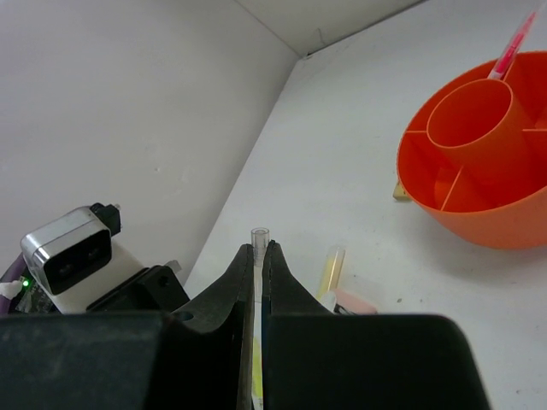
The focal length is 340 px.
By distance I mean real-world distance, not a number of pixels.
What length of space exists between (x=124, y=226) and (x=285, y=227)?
1.239 feet

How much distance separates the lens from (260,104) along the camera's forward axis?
0.861 meters

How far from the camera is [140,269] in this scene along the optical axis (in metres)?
0.243

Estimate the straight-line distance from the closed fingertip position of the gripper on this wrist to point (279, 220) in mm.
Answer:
450

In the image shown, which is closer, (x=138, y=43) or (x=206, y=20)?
(x=138, y=43)

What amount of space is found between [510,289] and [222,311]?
0.297 metres

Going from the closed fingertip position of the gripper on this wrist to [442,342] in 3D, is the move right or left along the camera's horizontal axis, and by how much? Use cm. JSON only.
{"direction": "right", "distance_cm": 2.1}

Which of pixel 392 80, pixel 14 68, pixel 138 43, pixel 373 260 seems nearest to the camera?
pixel 373 260

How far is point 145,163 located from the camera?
742 mm

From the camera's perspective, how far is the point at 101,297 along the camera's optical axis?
0.711 ft

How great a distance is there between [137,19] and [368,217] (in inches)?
25.25

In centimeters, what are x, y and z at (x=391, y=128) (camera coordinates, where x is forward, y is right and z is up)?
(48.8, 16.8, 11.5)

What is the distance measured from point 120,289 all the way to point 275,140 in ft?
1.926

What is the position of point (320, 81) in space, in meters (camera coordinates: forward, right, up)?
(0.728, 0.099, 0.272)

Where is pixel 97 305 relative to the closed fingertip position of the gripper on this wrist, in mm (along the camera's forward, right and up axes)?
(60, -106, -42)

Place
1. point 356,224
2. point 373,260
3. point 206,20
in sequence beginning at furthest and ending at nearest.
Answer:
point 206,20 > point 356,224 > point 373,260

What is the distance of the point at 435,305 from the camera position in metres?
0.322

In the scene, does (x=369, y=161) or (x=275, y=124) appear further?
(x=275, y=124)

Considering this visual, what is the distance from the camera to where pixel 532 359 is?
0.818ft

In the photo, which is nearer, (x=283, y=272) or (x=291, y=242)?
(x=283, y=272)

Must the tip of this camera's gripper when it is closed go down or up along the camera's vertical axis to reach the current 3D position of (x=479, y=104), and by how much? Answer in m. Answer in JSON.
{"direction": "up", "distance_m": 0.099}

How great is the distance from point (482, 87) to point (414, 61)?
30.7cm

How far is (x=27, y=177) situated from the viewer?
638 mm

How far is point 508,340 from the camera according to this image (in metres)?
0.265

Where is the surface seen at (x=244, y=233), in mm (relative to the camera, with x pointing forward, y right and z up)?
(672, -62, -52)

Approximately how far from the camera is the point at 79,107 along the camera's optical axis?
0.670m

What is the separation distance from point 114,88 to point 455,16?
25.01 inches
